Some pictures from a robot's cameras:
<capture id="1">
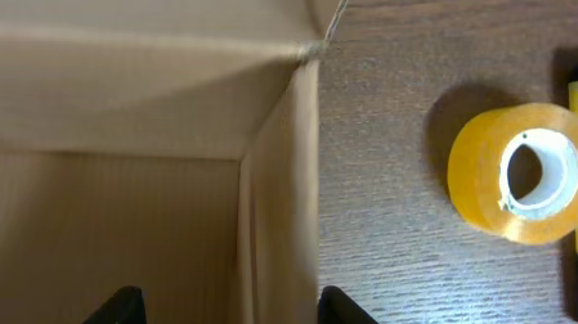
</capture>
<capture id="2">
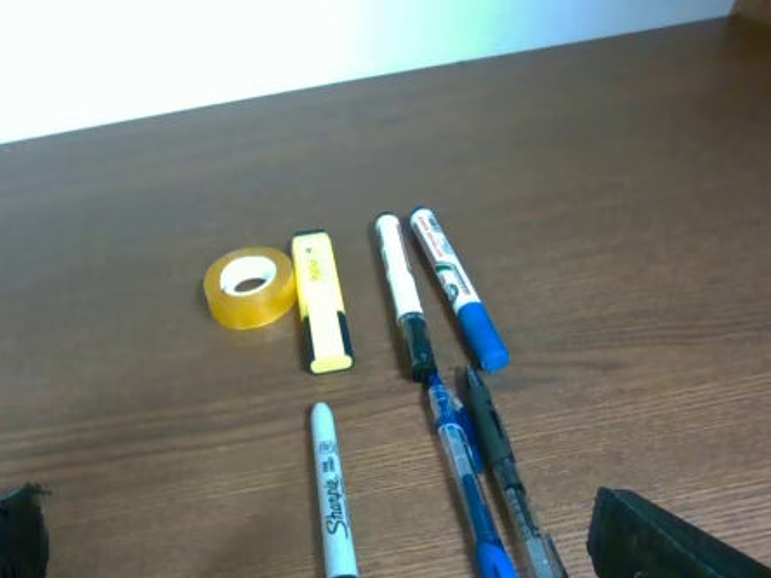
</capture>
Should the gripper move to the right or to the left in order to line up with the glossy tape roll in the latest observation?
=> Left.
